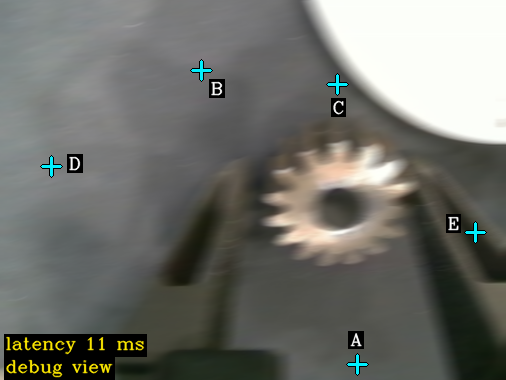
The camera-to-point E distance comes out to 3.3 inches.
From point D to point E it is 5.3 inches.
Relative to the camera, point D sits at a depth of 5.4 inches.
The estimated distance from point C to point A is 5.3 inches.
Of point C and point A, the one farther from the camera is point A.
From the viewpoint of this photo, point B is 4.6 inches away.
